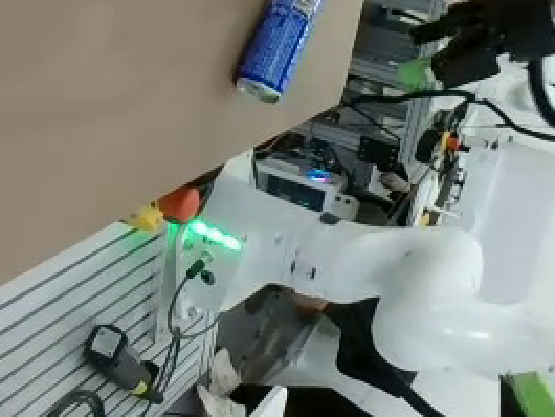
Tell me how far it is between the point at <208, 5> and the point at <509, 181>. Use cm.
226.1 centimetres
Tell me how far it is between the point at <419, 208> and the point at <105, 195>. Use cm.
257.3 centimetres
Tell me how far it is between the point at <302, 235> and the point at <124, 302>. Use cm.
24.7 centimetres
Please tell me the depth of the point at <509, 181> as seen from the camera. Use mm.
2717 millimetres
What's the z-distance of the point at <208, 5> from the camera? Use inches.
25.7 inches
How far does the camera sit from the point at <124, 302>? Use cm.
95.1 centimetres
